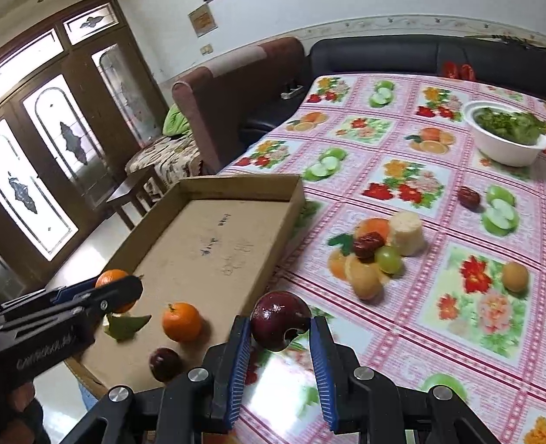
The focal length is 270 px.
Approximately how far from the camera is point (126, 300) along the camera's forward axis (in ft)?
0.525

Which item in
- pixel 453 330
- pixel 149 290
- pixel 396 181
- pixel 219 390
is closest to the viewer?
pixel 219 390

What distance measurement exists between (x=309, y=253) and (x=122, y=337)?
0.719 ft

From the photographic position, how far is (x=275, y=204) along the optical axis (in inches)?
13.37

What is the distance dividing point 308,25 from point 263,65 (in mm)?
551

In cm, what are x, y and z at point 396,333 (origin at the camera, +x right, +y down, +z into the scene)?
(9.5, 8.3, 17.8)

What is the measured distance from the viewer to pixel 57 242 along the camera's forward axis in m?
2.313

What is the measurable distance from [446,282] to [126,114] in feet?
11.200

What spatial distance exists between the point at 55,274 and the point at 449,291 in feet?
11.252

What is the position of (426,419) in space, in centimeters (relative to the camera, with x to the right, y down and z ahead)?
(4.5, 5.6, 5.3)

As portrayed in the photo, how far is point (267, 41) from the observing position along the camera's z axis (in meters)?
1.802

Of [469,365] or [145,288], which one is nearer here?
[469,365]

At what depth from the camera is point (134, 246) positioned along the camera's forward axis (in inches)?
12.92

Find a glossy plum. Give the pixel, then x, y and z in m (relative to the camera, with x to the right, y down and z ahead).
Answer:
(280, 320), at (0.003, 0.042, 0.111)

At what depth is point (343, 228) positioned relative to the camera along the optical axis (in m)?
0.280

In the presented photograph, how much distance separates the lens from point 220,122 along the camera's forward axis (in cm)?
137.4

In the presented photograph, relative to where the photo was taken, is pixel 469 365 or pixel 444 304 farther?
pixel 444 304

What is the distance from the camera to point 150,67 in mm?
2716
